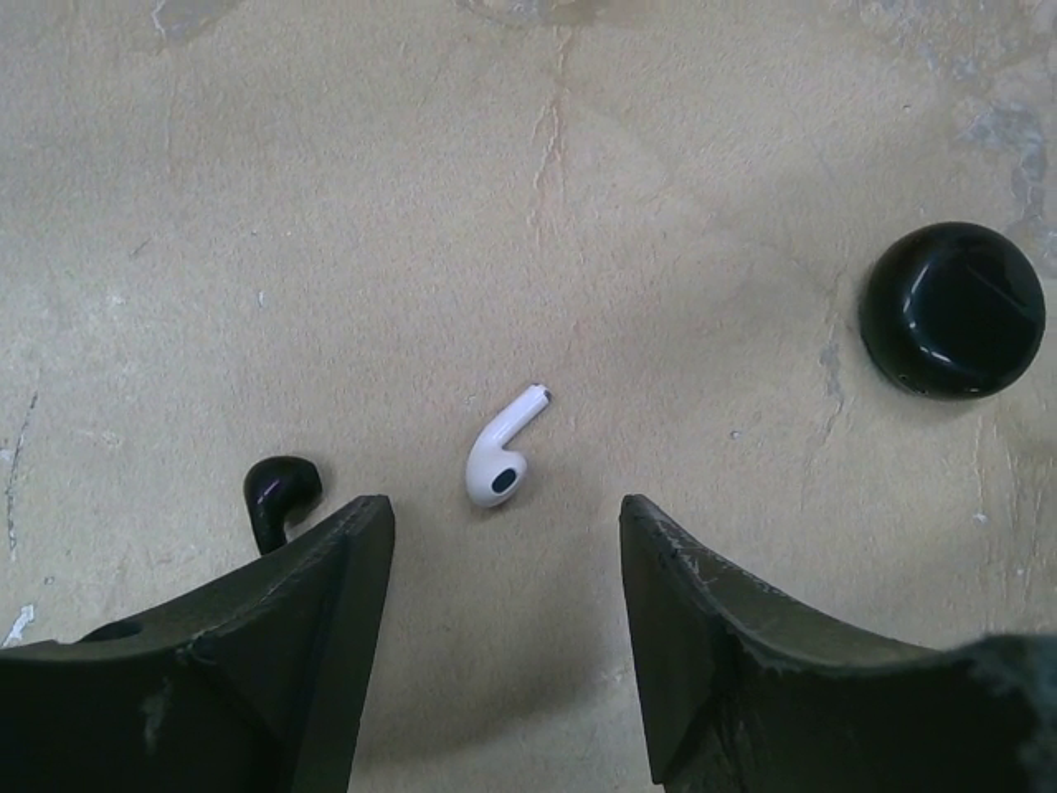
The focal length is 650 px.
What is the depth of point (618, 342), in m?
0.169
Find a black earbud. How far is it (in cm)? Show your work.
Position in the image: (281, 491)
Opposite edges: (247, 510), (321, 492)
Apparent size = √((321 - 247)² + (510 - 492)²) = 76 px
Real size ≈ 1.6 cm
Distance = focal length · real size / apparent size = 650 · 1.6 / 76 = 13.7 cm
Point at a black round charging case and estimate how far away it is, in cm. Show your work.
Position in the image: (953, 309)
Opposite edges: (951, 222), (951, 397)
Apparent size = 397 - 222 = 175 px
Real size ≈ 4.8 cm
Distance = focal length · real size / apparent size = 650 · 4.8 / 175 = 17.8 cm
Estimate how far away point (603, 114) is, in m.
0.175
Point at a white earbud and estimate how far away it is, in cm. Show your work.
Position in the image: (501, 448)
Opposite edges: (482, 507), (520, 393)
Apparent size = √((520 - 482)² + (507 - 393)²) = 120 px
Real size ≈ 3.0 cm
Distance = focal length · real size / apparent size = 650 · 3.0 / 120 = 16.2 cm
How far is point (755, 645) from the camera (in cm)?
6.6
